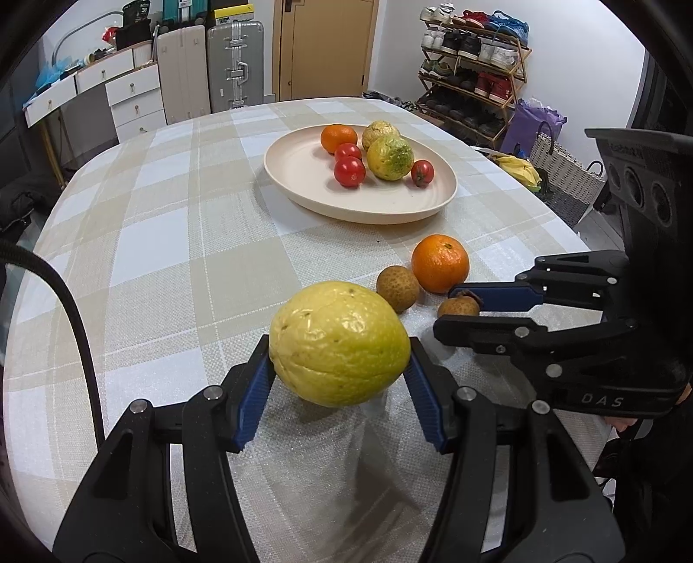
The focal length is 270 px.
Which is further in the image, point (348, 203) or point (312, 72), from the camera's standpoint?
point (312, 72)

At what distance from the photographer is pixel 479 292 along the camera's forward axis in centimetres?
16.1

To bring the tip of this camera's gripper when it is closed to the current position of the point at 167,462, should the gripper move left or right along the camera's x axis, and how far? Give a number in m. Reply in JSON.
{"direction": "left", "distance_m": 0.054}

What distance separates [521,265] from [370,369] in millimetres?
250

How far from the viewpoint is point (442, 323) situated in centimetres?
14.3

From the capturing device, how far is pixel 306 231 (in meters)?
0.248

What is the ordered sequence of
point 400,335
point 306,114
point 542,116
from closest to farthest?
point 400,335 < point 306,114 < point 542,116

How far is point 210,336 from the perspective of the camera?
16.9 centimetres

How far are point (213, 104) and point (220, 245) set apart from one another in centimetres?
194.4

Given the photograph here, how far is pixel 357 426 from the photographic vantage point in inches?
5.52

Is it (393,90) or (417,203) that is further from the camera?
(393,90)

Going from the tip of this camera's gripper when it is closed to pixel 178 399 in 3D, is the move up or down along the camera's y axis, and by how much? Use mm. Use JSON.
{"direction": "down", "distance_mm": 46}

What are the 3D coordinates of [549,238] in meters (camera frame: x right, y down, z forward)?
(0.304, -0.048, 0.295)

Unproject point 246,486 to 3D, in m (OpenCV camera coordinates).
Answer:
(-0.051, 0.117, 0.103)

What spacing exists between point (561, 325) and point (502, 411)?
8.08 inches

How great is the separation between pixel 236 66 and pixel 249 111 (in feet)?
4.966

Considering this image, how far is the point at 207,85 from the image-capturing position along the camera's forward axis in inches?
54.46

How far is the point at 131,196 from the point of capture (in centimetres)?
26.9

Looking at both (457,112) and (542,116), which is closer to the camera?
(542,116)

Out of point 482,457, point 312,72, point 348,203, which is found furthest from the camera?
point 312,72

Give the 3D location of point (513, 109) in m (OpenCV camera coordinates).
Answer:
(1.185, -1.105, 1.274)

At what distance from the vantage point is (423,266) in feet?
0.667

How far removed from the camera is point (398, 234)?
0.259 m

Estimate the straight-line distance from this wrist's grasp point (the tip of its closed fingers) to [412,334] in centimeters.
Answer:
7.8

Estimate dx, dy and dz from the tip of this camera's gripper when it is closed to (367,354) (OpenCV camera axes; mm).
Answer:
(10, -4, -36)

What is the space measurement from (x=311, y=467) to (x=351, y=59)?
365.1 centimetres

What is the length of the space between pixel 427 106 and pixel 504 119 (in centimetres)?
72.2
